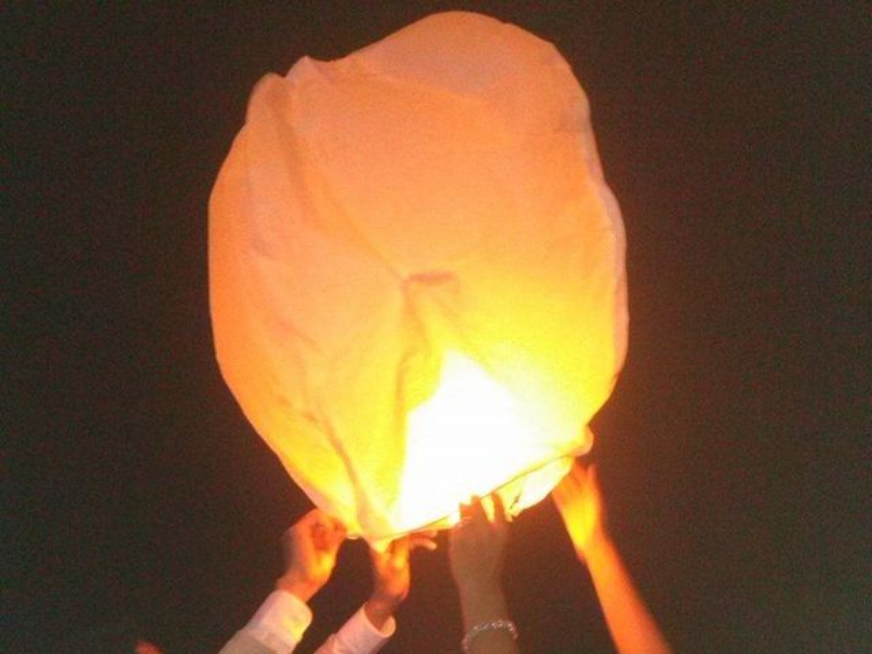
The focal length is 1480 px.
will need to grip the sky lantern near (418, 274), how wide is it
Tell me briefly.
About 0.67 metres.

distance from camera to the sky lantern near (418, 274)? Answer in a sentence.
It's roughly 2.31 metres from the lens.

